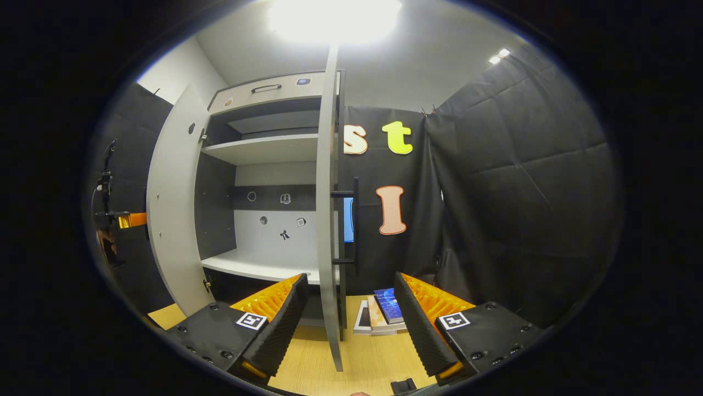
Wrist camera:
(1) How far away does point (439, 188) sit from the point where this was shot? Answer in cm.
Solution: 99.0 cm
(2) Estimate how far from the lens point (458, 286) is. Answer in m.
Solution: 0.766 m
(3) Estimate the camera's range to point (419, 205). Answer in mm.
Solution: 1038 mm
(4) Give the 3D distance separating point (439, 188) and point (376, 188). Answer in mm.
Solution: 392 mm
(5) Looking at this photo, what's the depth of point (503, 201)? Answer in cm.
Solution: 50.3 cm
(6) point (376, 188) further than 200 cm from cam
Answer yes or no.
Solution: no
